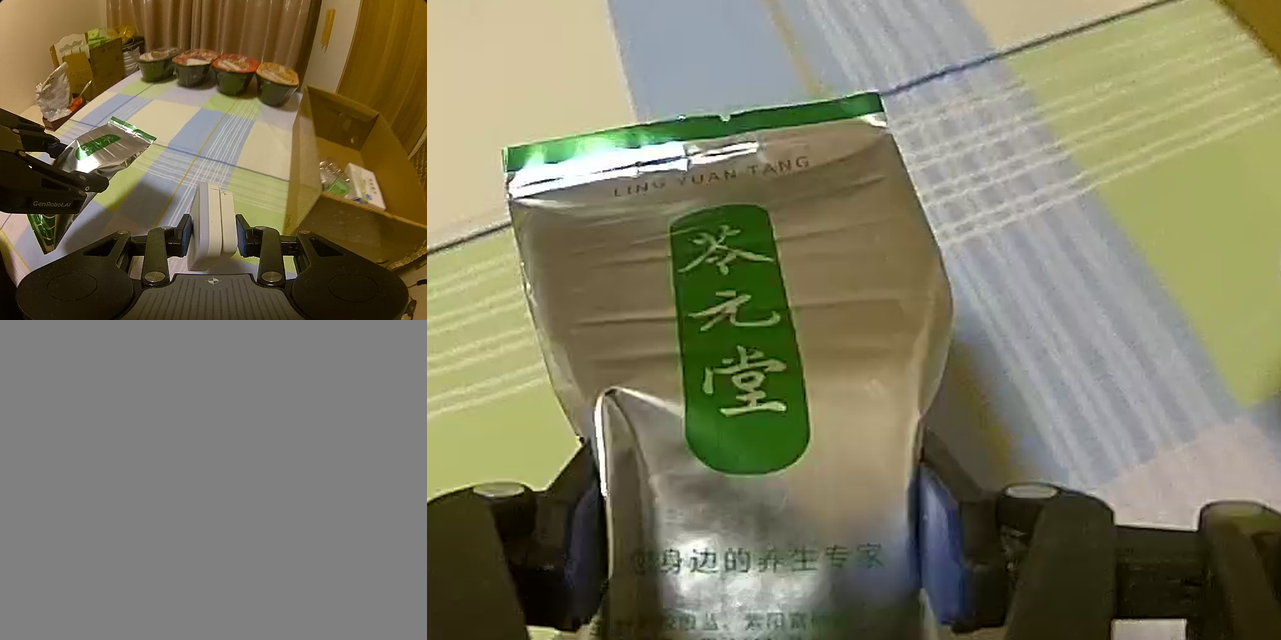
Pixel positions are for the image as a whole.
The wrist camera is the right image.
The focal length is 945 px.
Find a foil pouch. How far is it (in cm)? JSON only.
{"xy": [744, 328], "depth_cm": 14.7}
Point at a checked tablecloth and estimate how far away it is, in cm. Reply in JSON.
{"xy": [435, 76], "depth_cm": 41.4}
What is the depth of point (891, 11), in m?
0.393
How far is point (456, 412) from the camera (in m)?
0.306
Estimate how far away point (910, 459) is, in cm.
13.3
